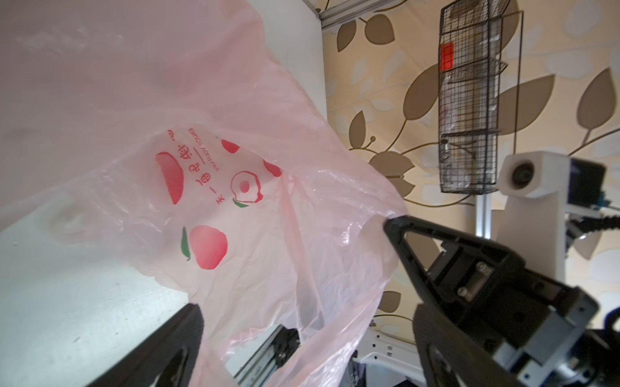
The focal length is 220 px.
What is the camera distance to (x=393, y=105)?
25.38 inches

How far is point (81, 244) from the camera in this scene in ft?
0.675

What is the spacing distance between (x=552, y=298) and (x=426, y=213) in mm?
564

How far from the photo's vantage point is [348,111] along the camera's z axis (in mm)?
713

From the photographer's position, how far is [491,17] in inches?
18.80

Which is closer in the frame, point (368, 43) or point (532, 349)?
point (532, 349)

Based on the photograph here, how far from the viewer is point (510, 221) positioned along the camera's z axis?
0.169 m

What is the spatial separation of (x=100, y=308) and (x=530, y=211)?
0.390 metres

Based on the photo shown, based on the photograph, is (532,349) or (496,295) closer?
(532,349)

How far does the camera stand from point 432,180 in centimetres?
62.4

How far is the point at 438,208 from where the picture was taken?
628 mm

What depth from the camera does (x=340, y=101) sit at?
72.0 centimetres

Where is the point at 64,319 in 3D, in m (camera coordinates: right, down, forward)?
(-0.222, 0.107, 0.196)

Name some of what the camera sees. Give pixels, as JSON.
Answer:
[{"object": "pink plastic bag", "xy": [235, 214]}]

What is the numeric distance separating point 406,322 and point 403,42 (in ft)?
2.678

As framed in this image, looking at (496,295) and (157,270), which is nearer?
(496,295)

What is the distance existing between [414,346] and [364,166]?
44.1 centimetres

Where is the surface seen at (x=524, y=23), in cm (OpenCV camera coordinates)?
(48.3, -35.7, 48.3)
